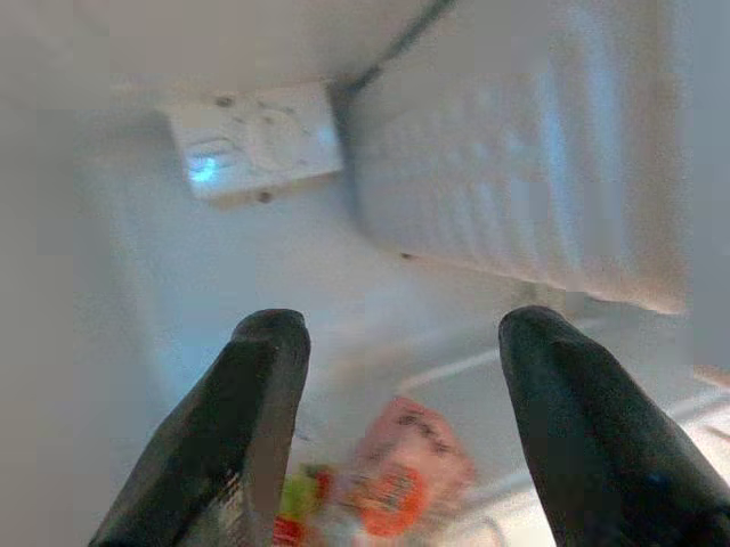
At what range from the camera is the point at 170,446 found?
6.2 centimetres

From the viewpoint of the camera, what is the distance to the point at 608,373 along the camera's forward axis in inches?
2.78

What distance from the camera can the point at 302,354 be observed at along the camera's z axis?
0.095 metres

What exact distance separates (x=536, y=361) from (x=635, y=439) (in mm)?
23

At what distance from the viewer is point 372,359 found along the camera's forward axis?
12.09 inches

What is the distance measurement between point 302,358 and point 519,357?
0.043 metres

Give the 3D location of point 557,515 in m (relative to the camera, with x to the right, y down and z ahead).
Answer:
(0.029, 0.037, 0.071)

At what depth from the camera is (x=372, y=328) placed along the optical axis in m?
0.312

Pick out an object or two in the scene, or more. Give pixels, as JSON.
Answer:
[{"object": "thermostat dial", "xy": [257, 143]}]

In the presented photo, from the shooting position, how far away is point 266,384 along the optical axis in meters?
0.071

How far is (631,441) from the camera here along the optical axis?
0.202 ft

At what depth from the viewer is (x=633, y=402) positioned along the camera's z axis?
65mm

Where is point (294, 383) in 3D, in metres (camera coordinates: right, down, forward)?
(-0.014, 0.021, 0.087)
